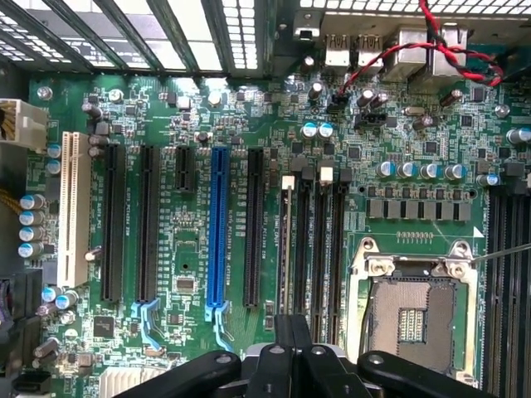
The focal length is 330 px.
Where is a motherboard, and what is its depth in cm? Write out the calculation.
Position in the image: (200, 209)
Edges: (21, 236), (487, 233)
Apparent span = sqrt((487 - 21)**2 + (236 - 233)**2) = 466 px
Real span ~ 27.2 cm
Distance from the camera = focal length * real span / apparent span = 330 * 27.2 / 466 = 19.3 cm
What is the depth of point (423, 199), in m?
0.194
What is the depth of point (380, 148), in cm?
19.4
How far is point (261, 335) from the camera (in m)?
0.194
